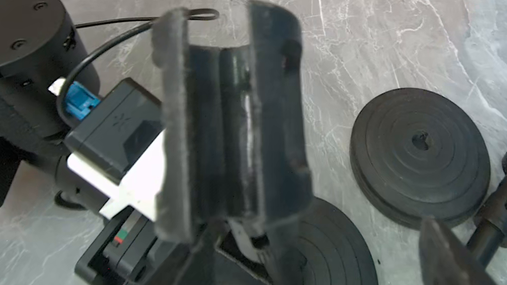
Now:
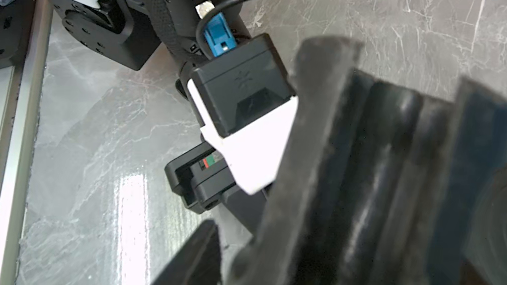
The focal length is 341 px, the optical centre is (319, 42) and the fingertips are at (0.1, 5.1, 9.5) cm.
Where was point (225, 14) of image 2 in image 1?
[80, 81]
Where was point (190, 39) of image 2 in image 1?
[57, 135]
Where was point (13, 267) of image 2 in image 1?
out of view
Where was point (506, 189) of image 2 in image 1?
[383, 120]
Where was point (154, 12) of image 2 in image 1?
[0, 121]
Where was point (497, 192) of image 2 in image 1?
[378, 125]
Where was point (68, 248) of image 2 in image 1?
out of view
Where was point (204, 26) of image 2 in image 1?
[63, 100]
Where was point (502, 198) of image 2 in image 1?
[383, 128]
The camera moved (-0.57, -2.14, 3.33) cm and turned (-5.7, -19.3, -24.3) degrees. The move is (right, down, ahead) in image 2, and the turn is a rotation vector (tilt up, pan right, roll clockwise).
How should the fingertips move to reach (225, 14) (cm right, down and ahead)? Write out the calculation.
Same point in image 1: (80, 81)
Lens distortion: small, but non-square pixels can throw off triangulation
Depth by eye: about 20.4 cm
Right of the camera = (x - centre x) * depth / focal length = (225 - 319) * 20.4 / 341 = -5.6 cm
Down from the camera = (y - centre y) * depth / focal length = (14 - 42) * 20.4 / 341 = -1.7 cm
From the fingertips = (right, down, depth) - fingertips = (-5.6, -1.7, 20.4) - (0.1, 5.1, 9.5) = (-5.7, -6.8, 10.9) cm
Between the fingers? no
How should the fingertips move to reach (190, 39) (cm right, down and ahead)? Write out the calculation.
Same point in image 1: (57, 135)
Lens distortion: small, but non-square pixels can throw off triangulation
Depth by eye: about 20.6 cm
Right of the camera = (x - centre x) * depth / focal length = (190 - 319) * 20.6 / 341 = -7.8 cm
Down from the camera = (y - centre y) * depth / focal length = (39 - 42) * 20.6 / 341 = -0.2 cm
From the fingertips = (right, down, depth) - fingertips = (-7.8, -0.2, 20.6) - (0.1, 5.1, 9.5) = (-7.9, -5.3, 11.1) cm
Between the fingers? no
